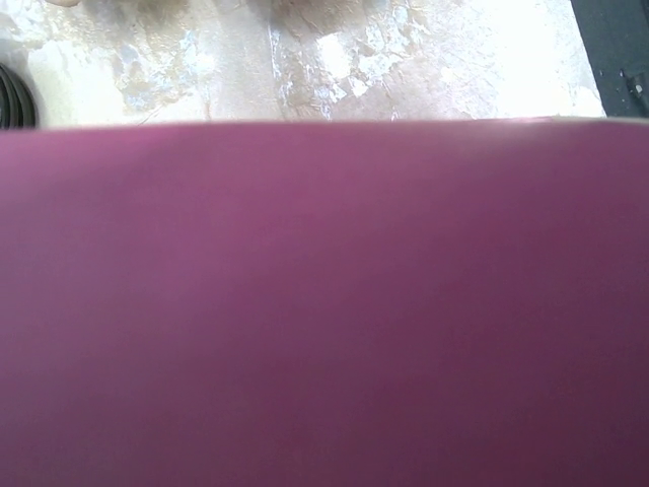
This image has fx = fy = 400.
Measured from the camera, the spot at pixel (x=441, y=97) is 24 cm away.
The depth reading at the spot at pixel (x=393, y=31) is 24 cm.
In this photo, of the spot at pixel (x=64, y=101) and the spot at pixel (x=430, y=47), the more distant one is the spot at pixel (x=64, y=101).
